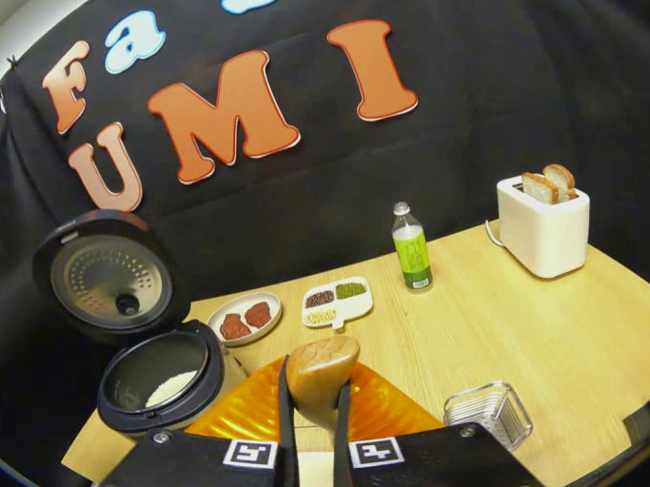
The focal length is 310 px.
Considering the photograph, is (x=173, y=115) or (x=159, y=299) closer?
(x=159, y=299)

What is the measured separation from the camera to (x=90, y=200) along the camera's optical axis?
33.15 inches

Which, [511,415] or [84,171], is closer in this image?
[511,415]

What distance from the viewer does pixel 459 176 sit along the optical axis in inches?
29.95

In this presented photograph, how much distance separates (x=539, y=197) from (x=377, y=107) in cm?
46.4

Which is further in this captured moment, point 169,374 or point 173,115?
point 173,115

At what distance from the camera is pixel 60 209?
83.1 cm

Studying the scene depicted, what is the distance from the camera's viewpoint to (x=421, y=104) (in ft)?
2.24

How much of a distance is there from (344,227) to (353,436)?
77.3 cm

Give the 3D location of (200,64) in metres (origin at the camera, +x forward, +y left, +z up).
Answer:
(0.631, 0.330, 0.541)

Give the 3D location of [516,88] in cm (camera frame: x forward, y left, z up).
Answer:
(63.3, -55.9, 48.1)

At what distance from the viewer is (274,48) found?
2.031 feet

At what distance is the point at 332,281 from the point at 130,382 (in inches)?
22.16

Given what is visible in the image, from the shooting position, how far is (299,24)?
58.7cm

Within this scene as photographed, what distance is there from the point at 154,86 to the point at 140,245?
61.0 cm

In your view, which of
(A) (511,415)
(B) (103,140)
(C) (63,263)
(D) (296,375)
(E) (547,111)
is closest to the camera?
(D) (296,375)

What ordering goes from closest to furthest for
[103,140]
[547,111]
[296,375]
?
[296,375] → [547,111] → [103,140]

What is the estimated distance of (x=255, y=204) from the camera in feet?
2.67

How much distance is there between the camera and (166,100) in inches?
26.34

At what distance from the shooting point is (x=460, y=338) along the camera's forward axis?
1.463ft

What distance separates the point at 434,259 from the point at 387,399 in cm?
67.2

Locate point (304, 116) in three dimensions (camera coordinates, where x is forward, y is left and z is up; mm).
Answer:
(704, 50, 361)

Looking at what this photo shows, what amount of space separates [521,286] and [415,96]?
0.57m
